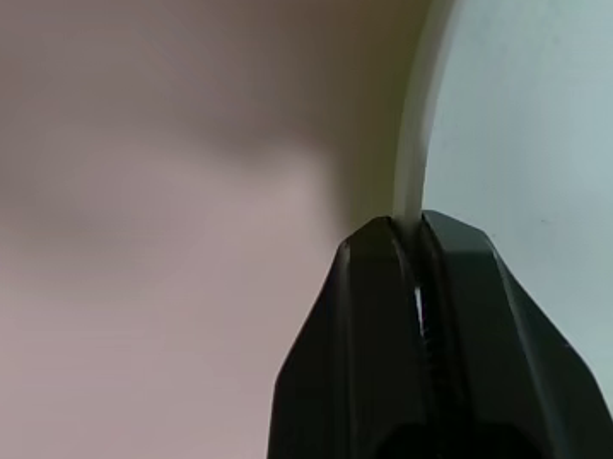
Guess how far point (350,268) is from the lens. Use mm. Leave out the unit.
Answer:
80
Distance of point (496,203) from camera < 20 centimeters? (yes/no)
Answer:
Yes
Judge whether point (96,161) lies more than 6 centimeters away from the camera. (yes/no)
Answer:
Yes
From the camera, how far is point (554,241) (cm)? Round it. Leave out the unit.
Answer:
14
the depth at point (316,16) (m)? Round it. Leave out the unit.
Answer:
0.12
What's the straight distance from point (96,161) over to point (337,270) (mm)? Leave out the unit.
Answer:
54
